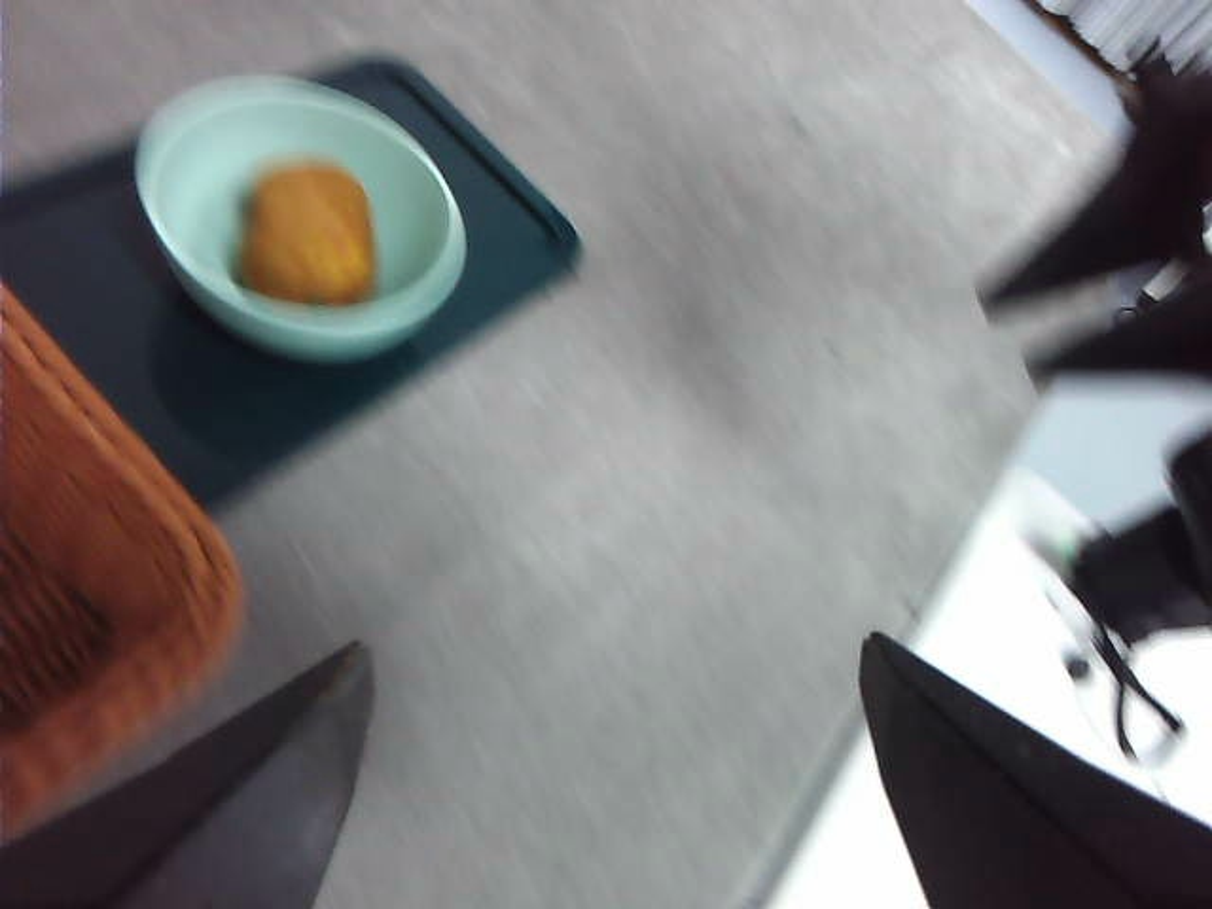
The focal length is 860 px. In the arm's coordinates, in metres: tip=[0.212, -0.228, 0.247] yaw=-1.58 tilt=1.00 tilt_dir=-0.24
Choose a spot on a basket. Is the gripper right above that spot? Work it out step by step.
Basket: at (120, 578)
Spot straight below the gripper: (407, 893)
Gap right in the image ≈ -0.109 m
Gap up in the image ≈ 0.081 m
Image right, in the arm's axes = (cos(yaw), sin(yaw)) = (cos(-1.58), sin(-1.58)) = (-0.009, -1.000)
Image up, in the arm's axes = (-sin(yaw), cos(yaw)) = (1.000, -0.009)
Move = gap right × image right + gap up × image up = -0.109 × (-0.009, -1.000) + 0.081 × (1.000, -0.009) = (0.082, 0.108) m
Goal = tip + move = (0.212, -0.228) + (0.082, 0.108) = (0.294, -0.120) m
Length of the move = √(0.082² + 0.108²) = 0.136 m
Lined up (within 0.02 m)? 0.136 ≥ 0.02, so no
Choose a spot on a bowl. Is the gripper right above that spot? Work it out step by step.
Bowl: at (213, 141)
Spot straight below the gripper: (407, 893)
Gap right in the image ≈ -0.128 m
Gap up in the image ≈ 0.277 m
Image right, in the arm's axes = (cos(yaw), sin(yaw)) = (cos(-1.58), sin(-1.58)) = (-0.009, -1.000)
Image up, in the arm's axes = (-sin(yaw), cos(yaw)) = (1.000, -0.009)
Move = gap right × image right + gap up × image up = -0.128 × (-0.009, -1.000) + 0.277 × (1.000, -0.009) = (0.278, 0.126) m
Goal = tip + move = (0.212, -0.228) + (0.278, 0.126) = (0.490, -0.102) m
Length of the move = √(0.278² + 0.126²) = 0.305 m
Lined up (within 0.02 m)? 0.305 ≥ 0.02, so no
